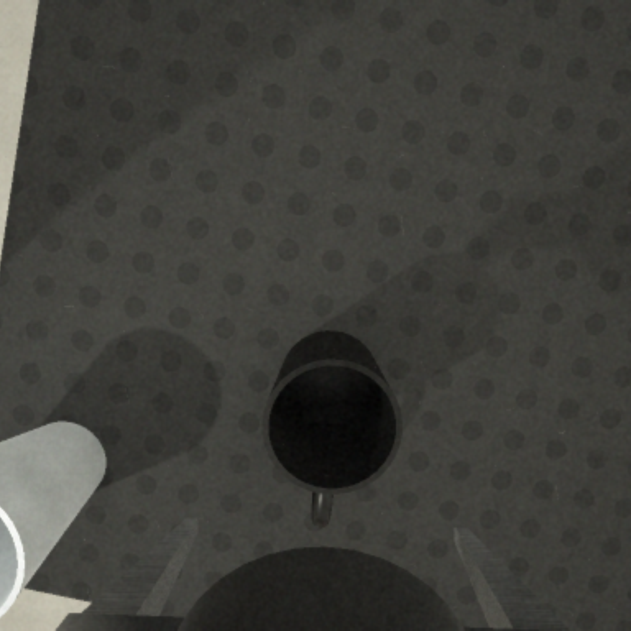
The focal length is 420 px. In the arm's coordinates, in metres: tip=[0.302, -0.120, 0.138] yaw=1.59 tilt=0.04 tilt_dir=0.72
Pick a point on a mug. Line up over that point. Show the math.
Mug: pixel (331, 419)
Where the gripper would land: (324, 405)
Gap right in the picture: about 0.005 m
Gap up in the picture: about -0.010 m
Picture right, in the arm's axes = (cos(yaw), sin(yaw)) = (cos(1.59), sin(1.59)) = (-0.019, 1.000)
Picture up, in the arm's axes = (-sin(yaw), cos(yaw)) = (-1.000, -0.019)
Move = gap right * picture right + gap up * picture up = 0.005 * (-0.019, 1.000) + (-0.010) * (-1.000, -0.019) = (0.010, 0.005) m
Goal = tip + move = (0.302, -0.120) + (0.010, 0.005) = (0.312, -0.115) m
Distance to move = sqrt(0.010^2 + 0.005^2) = 0.011 m
Lined up before moving (within 0.02 m)? 0.011 < 0.02, so yes
